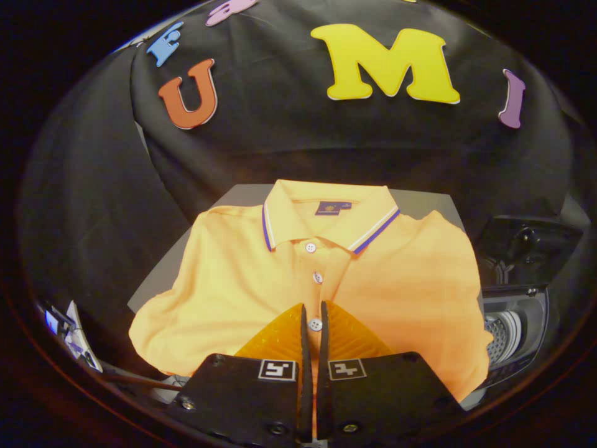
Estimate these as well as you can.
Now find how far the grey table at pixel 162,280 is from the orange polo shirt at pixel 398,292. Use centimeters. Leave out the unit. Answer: 26.9
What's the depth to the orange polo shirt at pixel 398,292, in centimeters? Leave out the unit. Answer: 14.3
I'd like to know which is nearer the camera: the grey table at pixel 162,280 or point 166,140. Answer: grey table at pixel 162,280
